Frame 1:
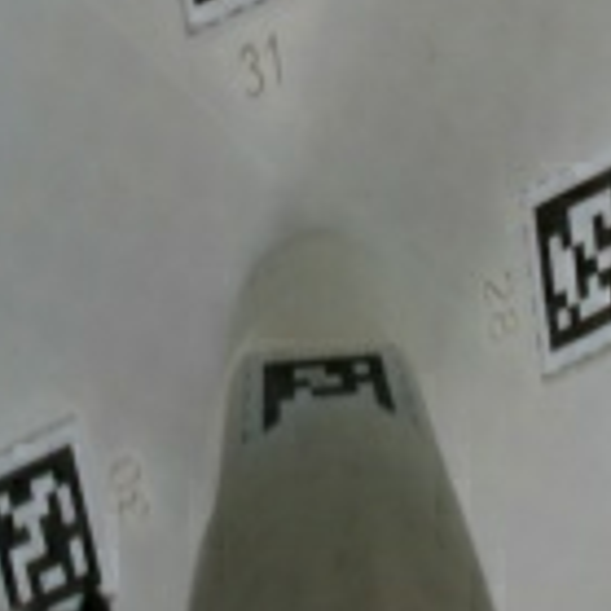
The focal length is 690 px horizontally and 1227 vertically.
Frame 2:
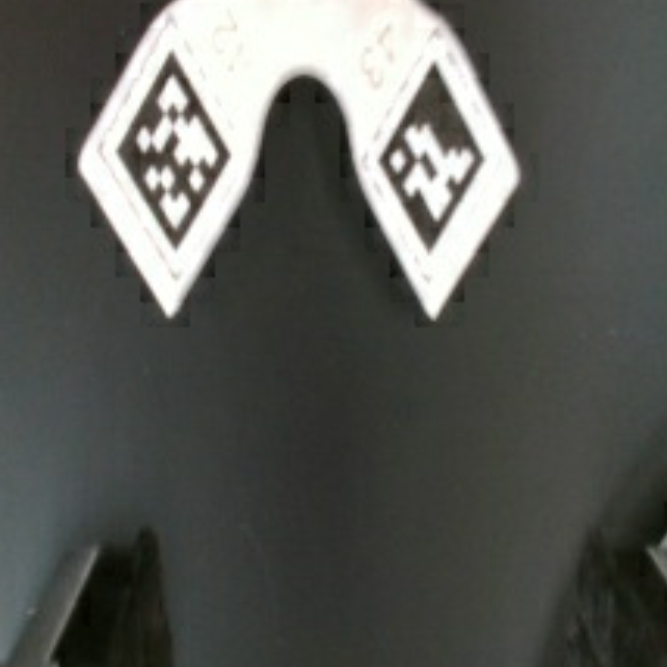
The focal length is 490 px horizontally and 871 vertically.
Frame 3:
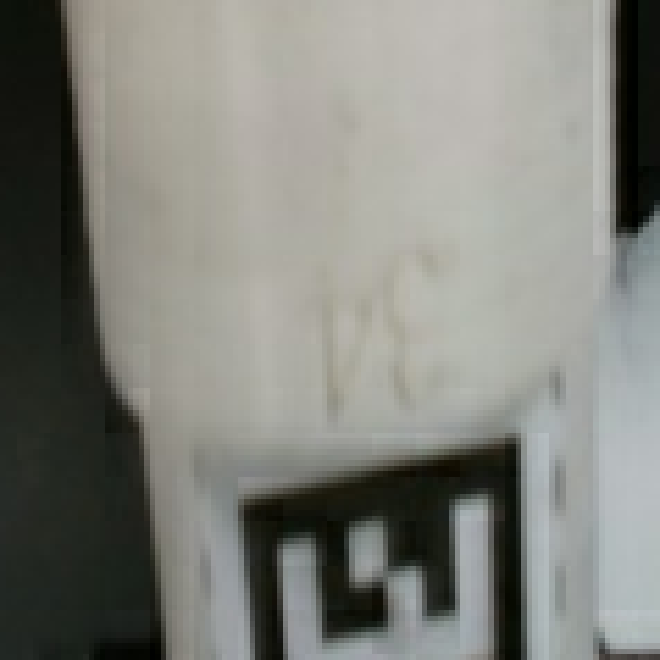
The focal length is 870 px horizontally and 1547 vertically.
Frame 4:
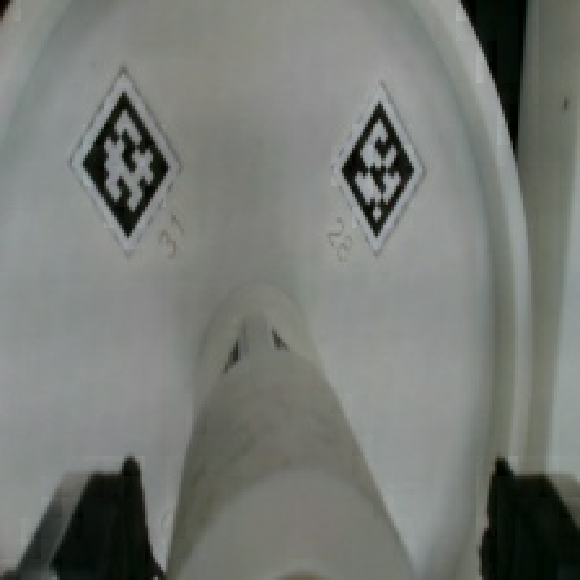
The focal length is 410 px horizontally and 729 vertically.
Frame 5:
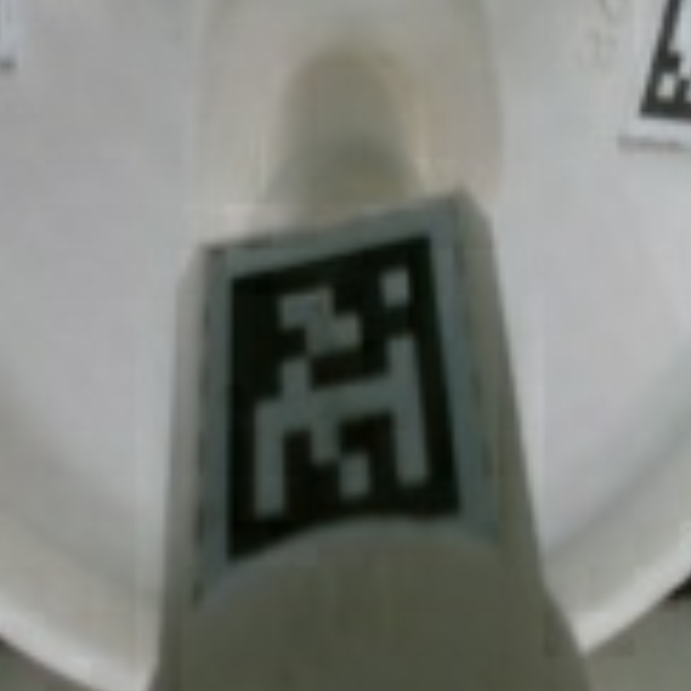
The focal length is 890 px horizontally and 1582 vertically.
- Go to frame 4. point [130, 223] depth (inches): 5.5
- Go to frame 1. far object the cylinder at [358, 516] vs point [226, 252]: point [226, 252]
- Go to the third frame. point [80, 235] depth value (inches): 3.9
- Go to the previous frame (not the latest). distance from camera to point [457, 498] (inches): 6.6
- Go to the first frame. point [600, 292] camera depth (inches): 6.0
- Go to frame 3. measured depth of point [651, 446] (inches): 4.5
